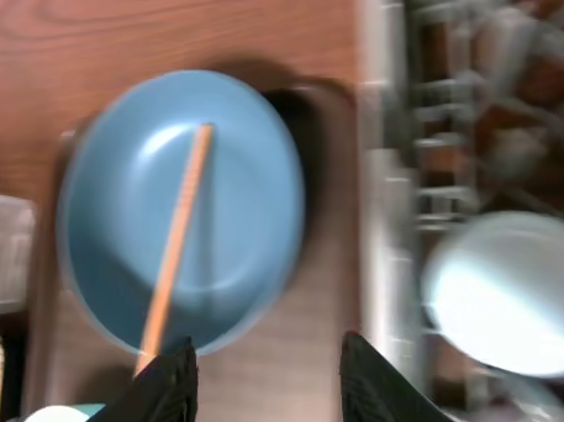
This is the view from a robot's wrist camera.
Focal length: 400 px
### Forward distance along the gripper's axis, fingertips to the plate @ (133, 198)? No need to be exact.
Approximately 25 centimeters

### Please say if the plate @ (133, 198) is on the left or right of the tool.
Left

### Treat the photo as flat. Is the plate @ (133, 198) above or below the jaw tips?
Above

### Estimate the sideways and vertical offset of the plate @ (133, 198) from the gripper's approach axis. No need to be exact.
11 centimeters left, then 5 centimeters down

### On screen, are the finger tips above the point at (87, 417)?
Yes

